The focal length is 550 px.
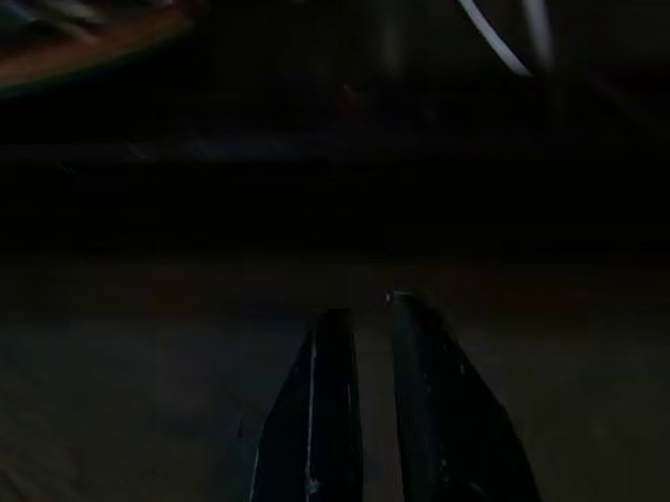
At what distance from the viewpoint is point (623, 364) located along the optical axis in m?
0.25

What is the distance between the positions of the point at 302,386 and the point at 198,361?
0.23 metres

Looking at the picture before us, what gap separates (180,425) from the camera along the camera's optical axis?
330 mm

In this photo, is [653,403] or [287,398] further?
[653,403]

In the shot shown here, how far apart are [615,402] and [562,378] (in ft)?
0.10

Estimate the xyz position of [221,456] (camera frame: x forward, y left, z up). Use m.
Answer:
(0.342, 0.071, -0.127)

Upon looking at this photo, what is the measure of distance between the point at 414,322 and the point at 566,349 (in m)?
0.19

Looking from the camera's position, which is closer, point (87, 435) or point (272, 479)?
point (272, 479)

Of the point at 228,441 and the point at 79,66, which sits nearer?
the point at 79,66

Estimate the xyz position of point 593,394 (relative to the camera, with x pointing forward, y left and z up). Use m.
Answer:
(0.264, -0.123, -0.068)

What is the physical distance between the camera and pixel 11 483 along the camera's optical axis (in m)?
0.41

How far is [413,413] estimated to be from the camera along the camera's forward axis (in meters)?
0.08

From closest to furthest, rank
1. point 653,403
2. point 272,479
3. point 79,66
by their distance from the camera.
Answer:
point 272,479
point 79,66
point 653,403

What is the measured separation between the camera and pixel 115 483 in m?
0.38

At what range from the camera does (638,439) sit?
0.909 feet

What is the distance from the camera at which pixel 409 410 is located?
0.08m

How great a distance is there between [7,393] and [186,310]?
158 millimetres

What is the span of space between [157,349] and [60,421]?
11.2 centimetres

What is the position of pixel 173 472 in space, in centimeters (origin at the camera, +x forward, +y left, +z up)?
(36.1, 10.6, -14.5)

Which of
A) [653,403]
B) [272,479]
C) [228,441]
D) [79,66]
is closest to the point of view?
[272,479]

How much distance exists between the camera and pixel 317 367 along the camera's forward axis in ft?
0.27

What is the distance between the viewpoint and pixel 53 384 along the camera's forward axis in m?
0.33

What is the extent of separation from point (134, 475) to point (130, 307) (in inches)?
6.18
